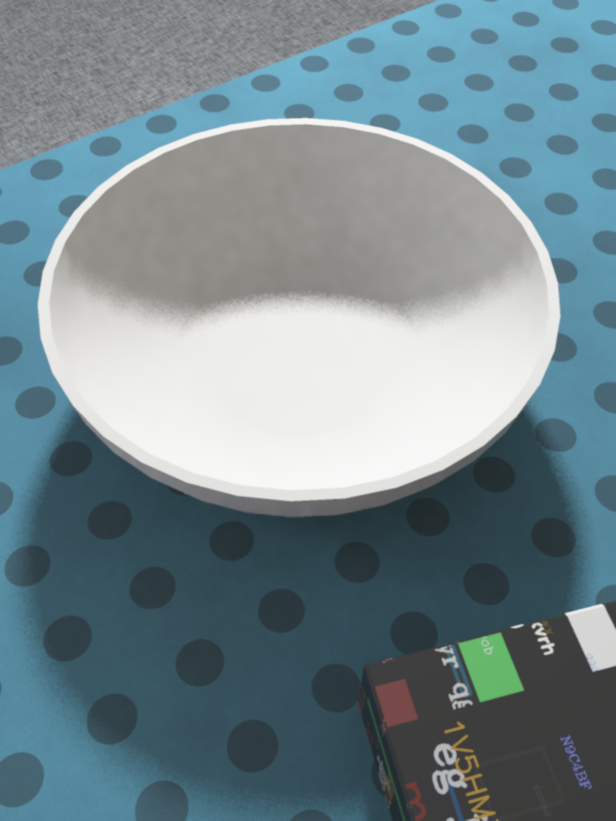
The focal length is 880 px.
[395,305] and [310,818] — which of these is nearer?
[310,818]

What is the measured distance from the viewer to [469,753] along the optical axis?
186 millimetres

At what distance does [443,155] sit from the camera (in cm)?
28.0

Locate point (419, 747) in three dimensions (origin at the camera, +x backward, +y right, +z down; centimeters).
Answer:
(-18.7, 2.3, 7.1)

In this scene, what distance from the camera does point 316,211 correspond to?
11.88 inches

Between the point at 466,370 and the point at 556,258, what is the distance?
0.239 feet

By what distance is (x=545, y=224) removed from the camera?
322mm

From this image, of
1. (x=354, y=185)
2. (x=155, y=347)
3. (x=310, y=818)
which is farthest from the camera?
(x=354, y=185)

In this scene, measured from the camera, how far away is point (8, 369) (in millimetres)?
281

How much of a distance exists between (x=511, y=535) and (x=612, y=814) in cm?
8.3

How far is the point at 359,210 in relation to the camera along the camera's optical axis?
0.983ft

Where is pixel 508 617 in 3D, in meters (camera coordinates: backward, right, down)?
(-0.234, 0.053, 0.055)

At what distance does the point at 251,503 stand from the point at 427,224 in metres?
0.13

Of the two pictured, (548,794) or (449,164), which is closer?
(548,794)

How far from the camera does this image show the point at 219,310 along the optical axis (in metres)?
0.29

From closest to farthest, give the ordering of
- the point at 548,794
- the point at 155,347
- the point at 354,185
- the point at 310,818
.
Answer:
1. the point at 548,794
2. the point at 310,818
3. the point at 155,347
4. the point at 354,185

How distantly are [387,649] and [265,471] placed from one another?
0.06 meters

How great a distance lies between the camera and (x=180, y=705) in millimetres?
219

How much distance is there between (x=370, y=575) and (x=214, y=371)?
0.08 m

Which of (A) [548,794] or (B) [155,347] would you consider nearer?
(A) [548,794]

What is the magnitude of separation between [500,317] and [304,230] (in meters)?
0.08

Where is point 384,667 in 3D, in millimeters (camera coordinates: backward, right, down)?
(-197, 17, 57)

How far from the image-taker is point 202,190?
293mm
